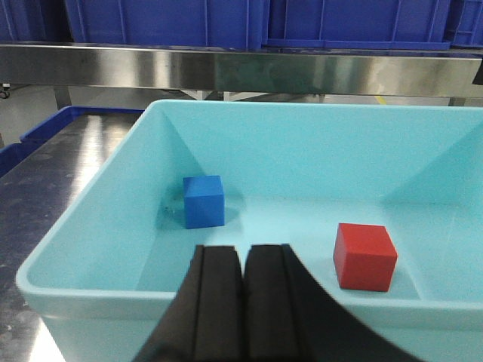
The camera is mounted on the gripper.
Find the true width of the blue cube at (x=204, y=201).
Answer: Approximately 3.5 centimetres.
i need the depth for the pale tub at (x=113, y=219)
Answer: About 23.5 centimetres.
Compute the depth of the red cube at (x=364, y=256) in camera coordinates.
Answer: Maybe 25.5 centimetres.
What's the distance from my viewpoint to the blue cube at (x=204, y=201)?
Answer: About 32.4 centimetres.
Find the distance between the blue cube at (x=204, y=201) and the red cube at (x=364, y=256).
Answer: They're about 13.9 centimetres apart.
